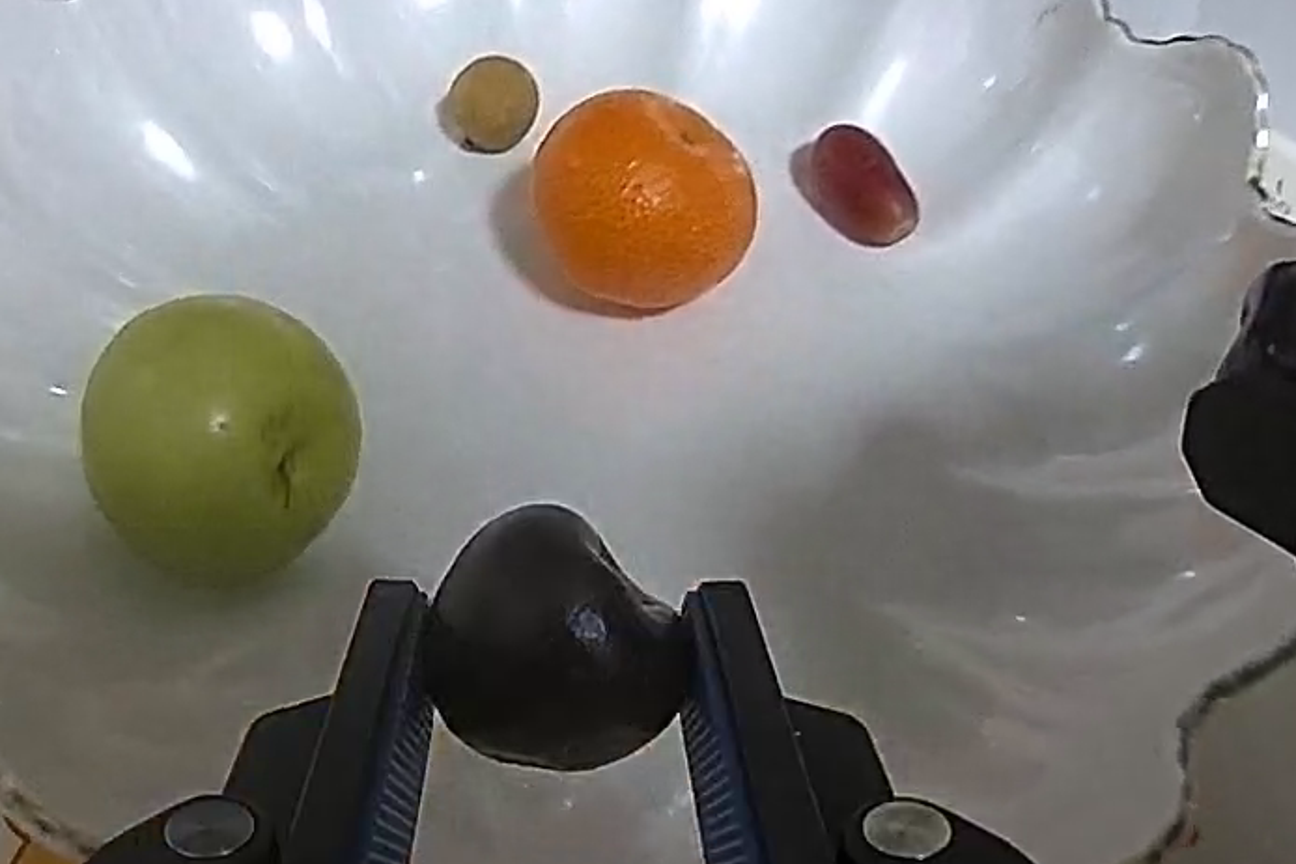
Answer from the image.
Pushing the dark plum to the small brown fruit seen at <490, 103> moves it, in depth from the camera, farther
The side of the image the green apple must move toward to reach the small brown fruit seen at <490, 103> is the right.
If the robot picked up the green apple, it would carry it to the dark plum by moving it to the right in the frame.
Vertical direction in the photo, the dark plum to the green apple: up.
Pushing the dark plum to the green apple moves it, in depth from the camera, farther
